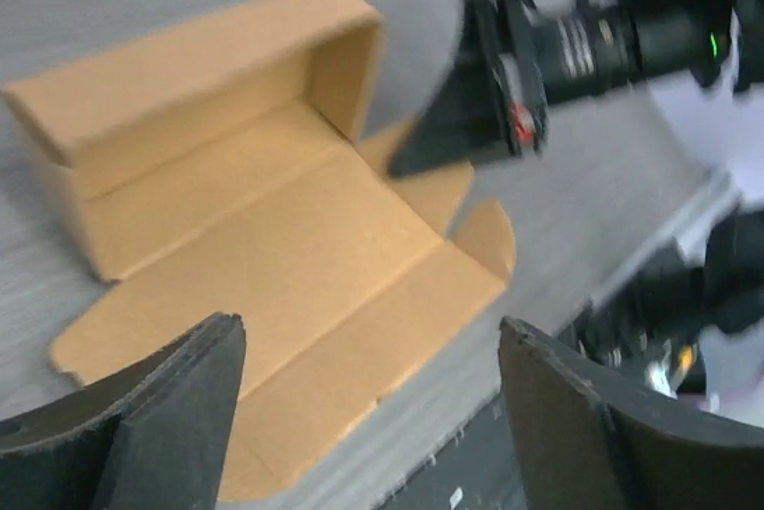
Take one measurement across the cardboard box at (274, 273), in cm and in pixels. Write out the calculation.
Actual span ≈ 20.8 cm
Edge pixels: (186, 23), (334, 443)
Apparent span = sqrt((334 - 186)^2 + (443 - 23)^2) = 445 px
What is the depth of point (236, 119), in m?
0.333
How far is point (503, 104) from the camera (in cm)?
31.7
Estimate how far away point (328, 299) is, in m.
0.307
